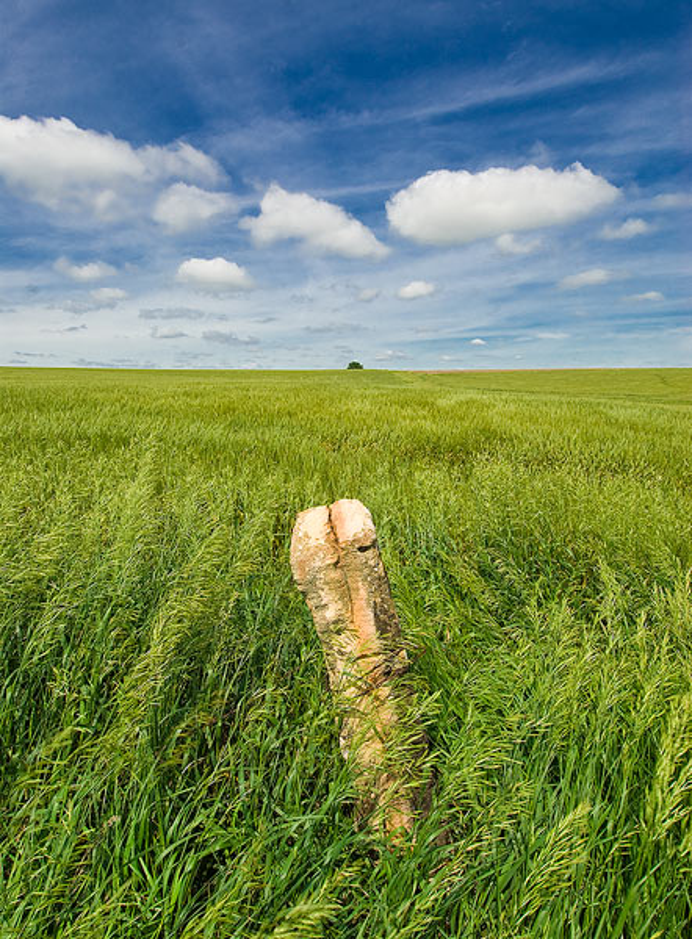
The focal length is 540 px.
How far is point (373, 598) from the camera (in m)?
1.524
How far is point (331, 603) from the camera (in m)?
1.557
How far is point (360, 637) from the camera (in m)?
1.522
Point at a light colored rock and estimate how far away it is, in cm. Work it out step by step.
Pixel: (364, 659)
Edge pixels: (326, 506), (401, 834)
Size in the image = √((401 - 326)² + (834 - 506)²) = 336 px
Physical size ≈ 95.0 cm
Depth = focal length × physical size / size in the image = 540 × 95.0 / 336 = 152.7 cm
